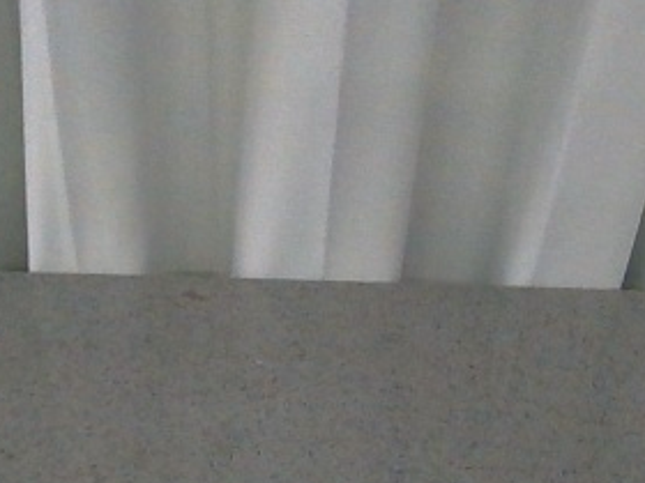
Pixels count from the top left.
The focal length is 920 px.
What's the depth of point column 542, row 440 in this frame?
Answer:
52.7 centimeters.
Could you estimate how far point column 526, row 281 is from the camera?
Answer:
68.5 centimeters.
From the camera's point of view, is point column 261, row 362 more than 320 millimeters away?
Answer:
Yes.
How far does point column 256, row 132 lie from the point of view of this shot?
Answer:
61.4 centimeters.
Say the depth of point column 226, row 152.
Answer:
63.9 centimeters.
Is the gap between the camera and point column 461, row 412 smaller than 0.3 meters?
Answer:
No.
